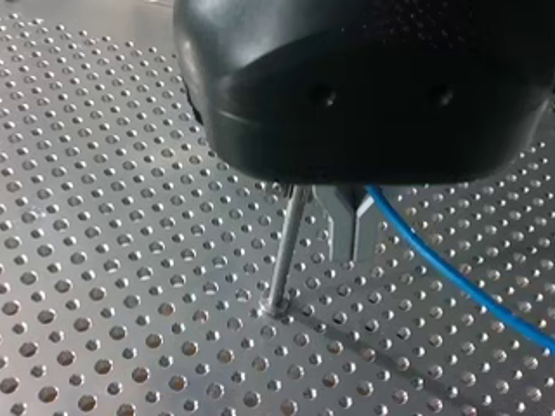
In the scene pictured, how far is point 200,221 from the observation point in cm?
35.1

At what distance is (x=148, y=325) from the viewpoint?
0.989ft

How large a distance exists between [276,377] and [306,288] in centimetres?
6.0

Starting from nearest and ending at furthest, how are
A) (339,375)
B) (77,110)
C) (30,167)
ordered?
(339,375) < (30,167) < (77,110)

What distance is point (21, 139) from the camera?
379 mm

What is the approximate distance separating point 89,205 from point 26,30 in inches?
7.76

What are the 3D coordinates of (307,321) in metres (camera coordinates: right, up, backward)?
(0.018, -0.068, -0.313)

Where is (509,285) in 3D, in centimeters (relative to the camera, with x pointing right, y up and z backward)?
(15.6, -5.2, -34.6)

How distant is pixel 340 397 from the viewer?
0.286 m

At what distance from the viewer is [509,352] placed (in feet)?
1.030

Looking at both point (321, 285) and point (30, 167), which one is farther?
point (30, 167)

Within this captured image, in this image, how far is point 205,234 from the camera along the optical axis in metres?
0.345

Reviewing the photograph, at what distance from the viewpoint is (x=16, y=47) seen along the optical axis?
439 mm

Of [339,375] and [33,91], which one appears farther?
[33,91]

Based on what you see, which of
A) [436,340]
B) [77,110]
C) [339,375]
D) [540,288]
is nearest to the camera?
[339,375]

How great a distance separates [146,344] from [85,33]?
290mm

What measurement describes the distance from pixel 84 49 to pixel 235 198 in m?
0.195

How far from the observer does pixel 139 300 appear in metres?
0.311

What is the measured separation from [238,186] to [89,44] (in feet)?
0.639

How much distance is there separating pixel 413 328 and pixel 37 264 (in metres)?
0.227

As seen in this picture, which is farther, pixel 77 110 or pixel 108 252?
pixel 77 110

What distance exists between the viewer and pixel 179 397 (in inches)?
10.92

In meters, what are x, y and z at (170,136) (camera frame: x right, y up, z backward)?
(-0.079, 0.053, -0.400)
